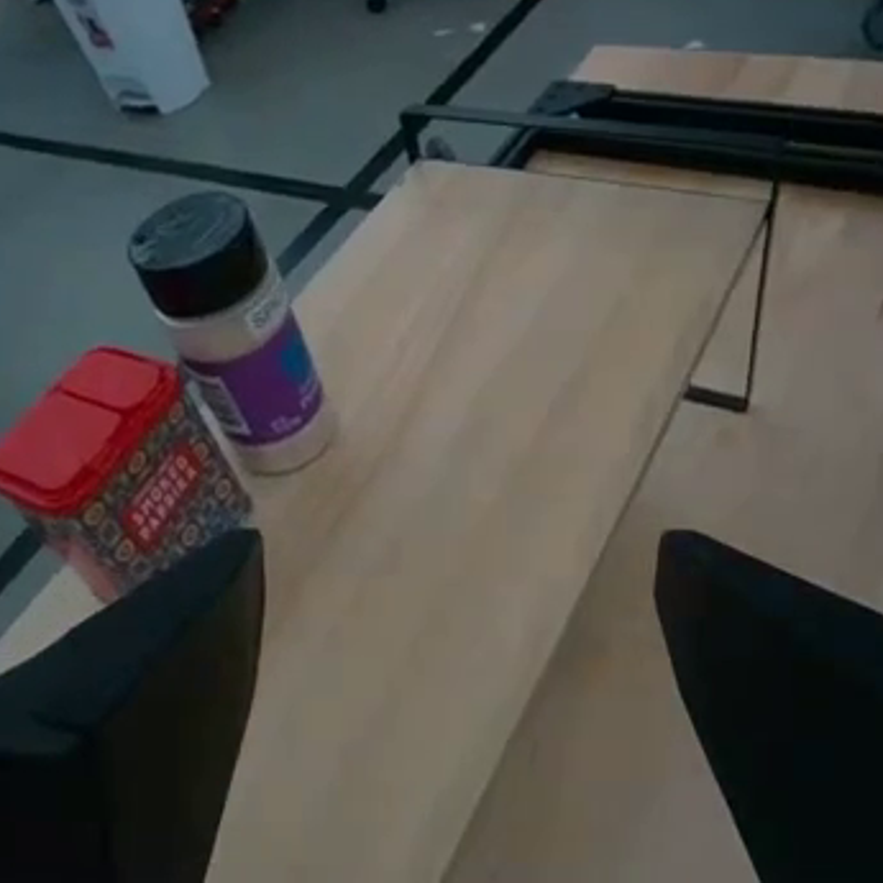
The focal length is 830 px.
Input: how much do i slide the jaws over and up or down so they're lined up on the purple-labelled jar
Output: 7.1 centimeters to the left and 0.8 centimeters up
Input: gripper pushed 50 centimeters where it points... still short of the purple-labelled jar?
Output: Nope
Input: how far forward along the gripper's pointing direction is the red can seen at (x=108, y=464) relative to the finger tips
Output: 15.3 centimeters
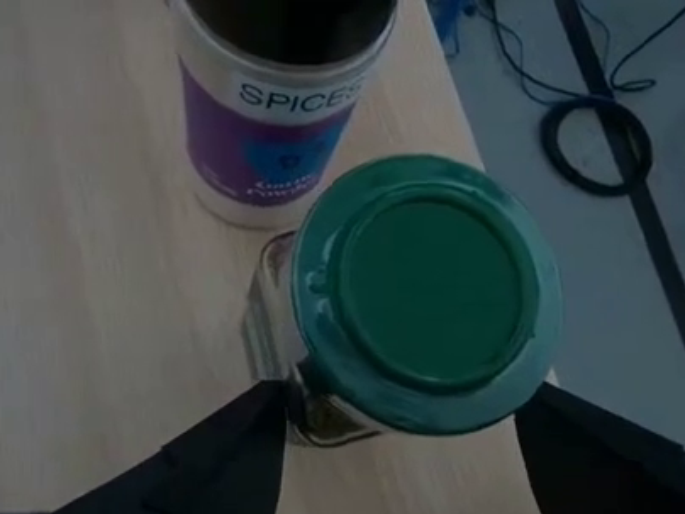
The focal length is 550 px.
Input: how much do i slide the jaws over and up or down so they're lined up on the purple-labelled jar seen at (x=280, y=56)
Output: 2.4 centimeters to the left and 6.4 centimeters up
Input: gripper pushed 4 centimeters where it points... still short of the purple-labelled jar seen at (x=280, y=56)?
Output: Nope
